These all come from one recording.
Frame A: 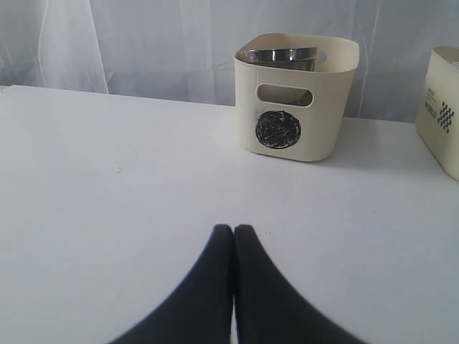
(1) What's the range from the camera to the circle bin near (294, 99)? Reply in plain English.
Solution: 487 mm from the camera.
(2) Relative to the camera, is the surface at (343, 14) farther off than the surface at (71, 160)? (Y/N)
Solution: Y.
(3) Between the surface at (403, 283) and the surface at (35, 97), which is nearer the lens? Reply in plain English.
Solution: The surface at (403, 283) is in front.
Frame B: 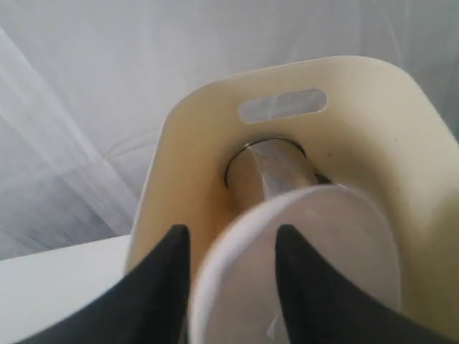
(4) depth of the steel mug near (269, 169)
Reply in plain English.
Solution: Estimated at 315 mm.
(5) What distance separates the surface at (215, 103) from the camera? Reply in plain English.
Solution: 291 mm, roughly.
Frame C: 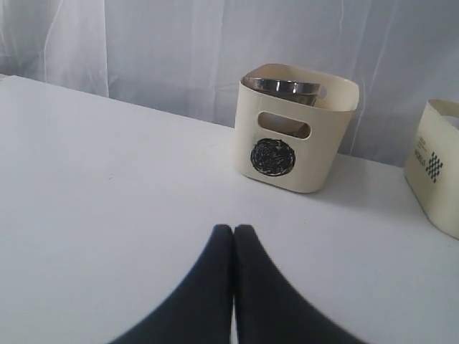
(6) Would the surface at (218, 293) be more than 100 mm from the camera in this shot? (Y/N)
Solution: N.
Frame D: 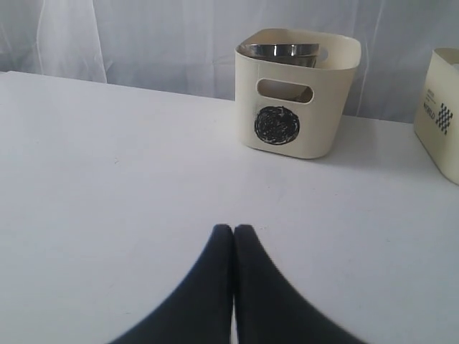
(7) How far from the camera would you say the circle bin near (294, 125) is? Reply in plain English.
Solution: Looks like 500 mm.
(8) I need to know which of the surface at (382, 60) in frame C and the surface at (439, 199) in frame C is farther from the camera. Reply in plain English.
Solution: The surface at (382, 60) in frame C is further.
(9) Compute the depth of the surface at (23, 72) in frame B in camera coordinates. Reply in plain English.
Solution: Roughly 314 mm.
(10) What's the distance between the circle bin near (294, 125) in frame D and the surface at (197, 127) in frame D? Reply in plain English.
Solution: Around 187 mm.
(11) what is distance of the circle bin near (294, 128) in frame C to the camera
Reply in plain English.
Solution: The camera is 499 mm from the circle bin near (294, 128) in frame C.
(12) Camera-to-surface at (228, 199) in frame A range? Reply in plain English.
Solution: Around 447 mm.
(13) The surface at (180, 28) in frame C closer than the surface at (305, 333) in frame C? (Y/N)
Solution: N.
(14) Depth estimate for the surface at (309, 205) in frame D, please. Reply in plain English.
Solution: I'd estimate 436 mm.
